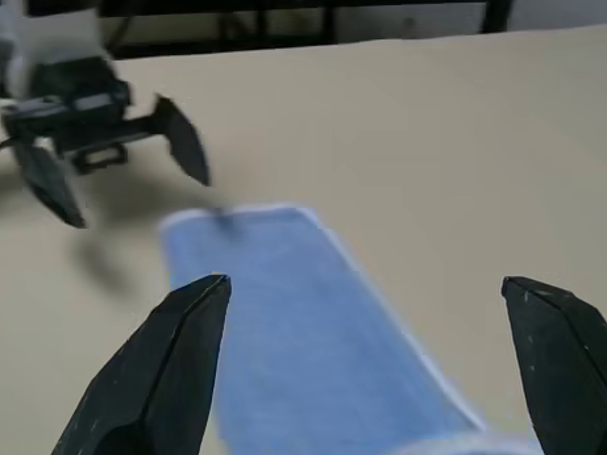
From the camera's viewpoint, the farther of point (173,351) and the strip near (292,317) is the strip near (292,317).
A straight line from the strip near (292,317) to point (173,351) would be 18 cm long.
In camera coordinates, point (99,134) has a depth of 31 cm.
